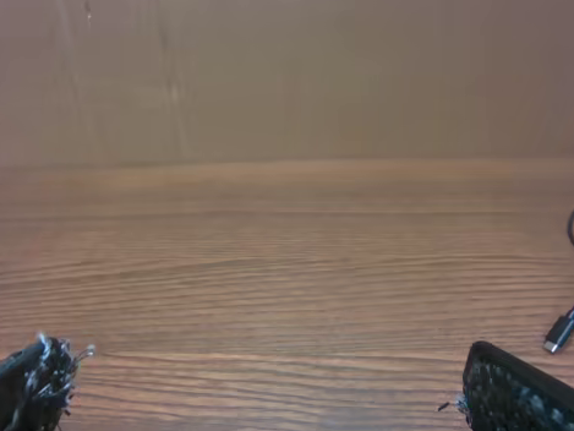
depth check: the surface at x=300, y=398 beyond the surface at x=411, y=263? No.
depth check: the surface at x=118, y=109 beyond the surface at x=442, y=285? Yes.
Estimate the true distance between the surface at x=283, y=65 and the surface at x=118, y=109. 25.9 cm.
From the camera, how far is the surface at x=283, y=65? 56.0 cm.
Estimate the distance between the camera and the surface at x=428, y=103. 58.5 cm.
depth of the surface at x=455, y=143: 61.5 cm.
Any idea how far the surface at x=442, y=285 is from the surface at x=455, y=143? 32.4 cm.
